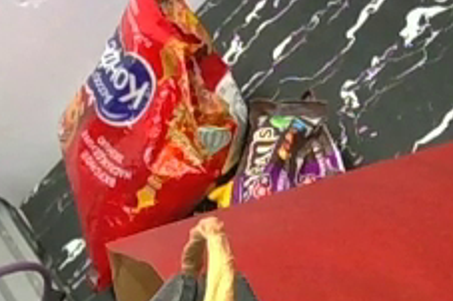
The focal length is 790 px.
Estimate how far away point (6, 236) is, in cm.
78.5
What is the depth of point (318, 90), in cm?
64.5
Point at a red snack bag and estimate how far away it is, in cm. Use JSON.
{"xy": [150, 130], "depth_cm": 61.7}
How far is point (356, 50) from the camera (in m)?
0.65
